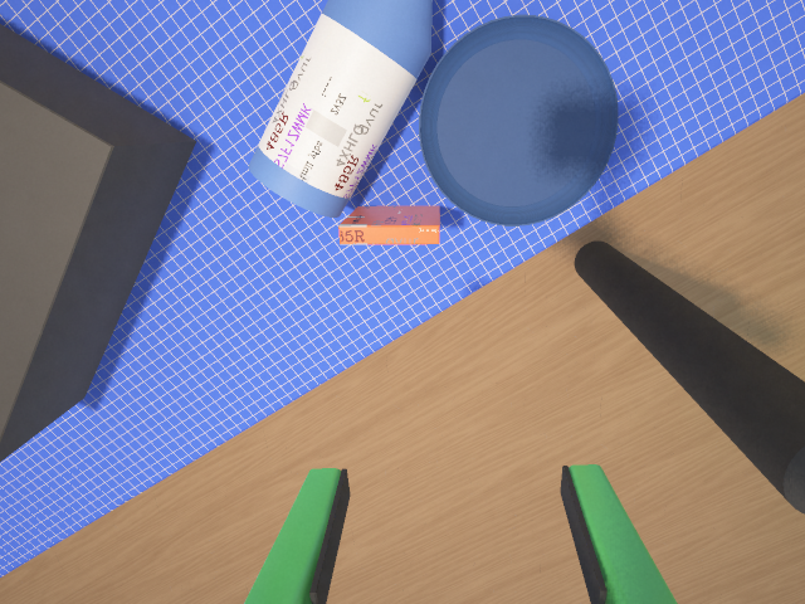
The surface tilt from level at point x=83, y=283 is 90 degrees.
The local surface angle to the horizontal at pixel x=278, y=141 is 32 degrees.
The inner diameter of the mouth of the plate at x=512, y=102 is 5.1 in.
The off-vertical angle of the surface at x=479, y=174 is 90 degrees.
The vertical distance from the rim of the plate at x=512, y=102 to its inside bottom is 0.4 in.
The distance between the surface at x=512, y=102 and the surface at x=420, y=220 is 4.3 in.
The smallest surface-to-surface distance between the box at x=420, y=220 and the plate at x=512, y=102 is 0.3 in.
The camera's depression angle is 70 degrees.
